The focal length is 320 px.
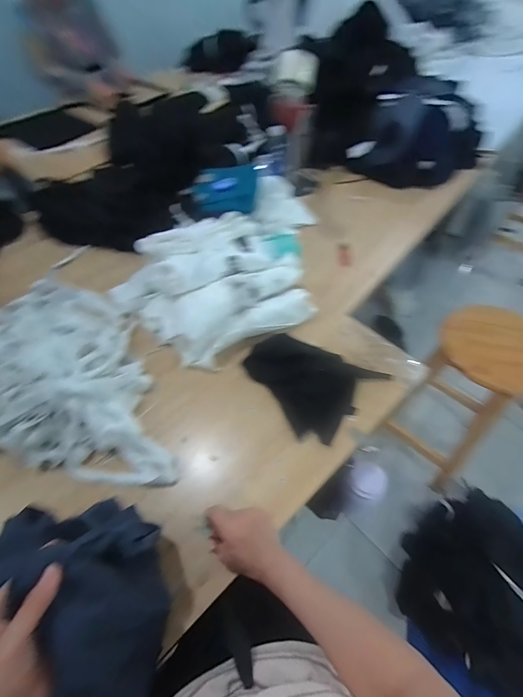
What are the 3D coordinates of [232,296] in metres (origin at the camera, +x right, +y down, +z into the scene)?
(-0.056, -0.101, 0.630)

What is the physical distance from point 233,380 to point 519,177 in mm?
2341

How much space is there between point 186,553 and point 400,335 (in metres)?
1.408

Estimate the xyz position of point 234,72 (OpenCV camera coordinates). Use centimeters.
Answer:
(-15.2, -156.9, 182.7)

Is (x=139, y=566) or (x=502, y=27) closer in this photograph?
(x=139, y=566)

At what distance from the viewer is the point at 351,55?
1.248m

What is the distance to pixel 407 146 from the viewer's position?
1068 millimetres

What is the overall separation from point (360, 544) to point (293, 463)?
2.633 ft

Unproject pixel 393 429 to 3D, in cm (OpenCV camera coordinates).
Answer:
(45.6, 28.0, 111.1)

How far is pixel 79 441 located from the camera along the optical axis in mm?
551

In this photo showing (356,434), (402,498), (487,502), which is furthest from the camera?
(402,498)

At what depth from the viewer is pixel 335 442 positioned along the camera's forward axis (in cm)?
55.3

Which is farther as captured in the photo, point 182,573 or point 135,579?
point 182,573

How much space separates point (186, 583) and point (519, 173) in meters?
2.629

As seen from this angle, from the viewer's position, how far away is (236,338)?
2.137 feet

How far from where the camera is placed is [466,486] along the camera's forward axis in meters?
1.104

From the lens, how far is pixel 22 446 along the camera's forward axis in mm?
522

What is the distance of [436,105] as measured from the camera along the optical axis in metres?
1.005

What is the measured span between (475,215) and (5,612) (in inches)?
74.53

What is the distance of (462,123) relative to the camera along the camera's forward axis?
1.037 meters

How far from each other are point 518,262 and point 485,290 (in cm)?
25.2

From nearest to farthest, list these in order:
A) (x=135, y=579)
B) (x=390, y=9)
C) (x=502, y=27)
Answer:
(x=135, y=579)
(x=390, y=9)
(x=502, y=27)

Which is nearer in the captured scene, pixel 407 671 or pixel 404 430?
pixel 407 671
